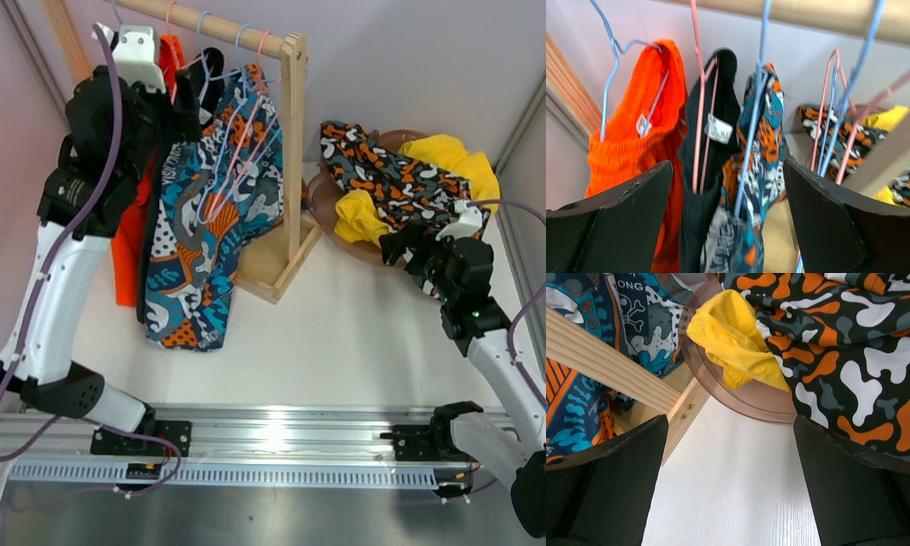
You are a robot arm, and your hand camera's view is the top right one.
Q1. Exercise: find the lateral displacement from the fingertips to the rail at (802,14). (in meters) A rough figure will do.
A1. I'd say 0.05 m right.

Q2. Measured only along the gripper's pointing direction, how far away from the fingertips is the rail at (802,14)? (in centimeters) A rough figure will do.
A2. Roughly 8 cm ahead of the tips.

